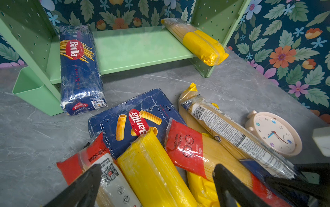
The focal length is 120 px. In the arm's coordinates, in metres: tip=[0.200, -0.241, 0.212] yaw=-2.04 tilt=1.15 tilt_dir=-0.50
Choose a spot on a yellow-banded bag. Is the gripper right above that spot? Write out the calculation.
Yellow-banded bag: pixel (142, 157)
Going straight down, the gripper lands at: (150, 189)
Gap right in the image ≈ -0.016 m
Gap up in the image ≈ 0.046 m
Image right, in the arm's axes = (cos(yaw), sin(yaw)) = (cos(-2.04), sin(-2.04)) = (-0.452, -0.892)
Image up, in the arm's axes = (-sin(yaw), cos(yaw)) = (0.892, -0.452)
Move = gap right · image right + gap up · image up = -0.016 · (-0.452, -0.892) + 0.046 · (0.892, -0.452) = (0.048, -0.007) m
New position = tip + move = (0.200, -0.241) + (0.048, -0.007) = (0.248, -0.248) m
Length of the move = √(0.048² + (-0.007)²) = 0.049 m
Lined up (within 0.02 m)? 0.049 ≥ 0.02, so no
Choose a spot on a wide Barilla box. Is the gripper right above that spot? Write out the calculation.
Wide Barilla box: pixel (110, 123)
Going straight down, the gripper lands at: (150, 189)
Gap right in the image ≈ -0.097 m
Gap up in the image ≈ 0.121 m
Image right, in the arm's axes = (cos(yaw), sin(yaw)) = (cos(-2.04), sin(-2.04)) = (-0.452, -0.892)
Image up, in the arm's axes = (-sin(yaw), cos(yaw)) = (0.892, -0.452)
Move = gap right · image right + gap up · image up = -0.097 · (-0.452, -0.892) + 0.121 · (0.892, -0.452) = (0.152, 0.032) m
New position = tip + move = (0.200, -0.241) + (0.152, 0.032) = (0.352, -0.209) m
Length of the move = √(0.152² + 0.032²) = 0.155 m
Lined up (within 0.02 m)? 0.155 ≥ 0.02, so no
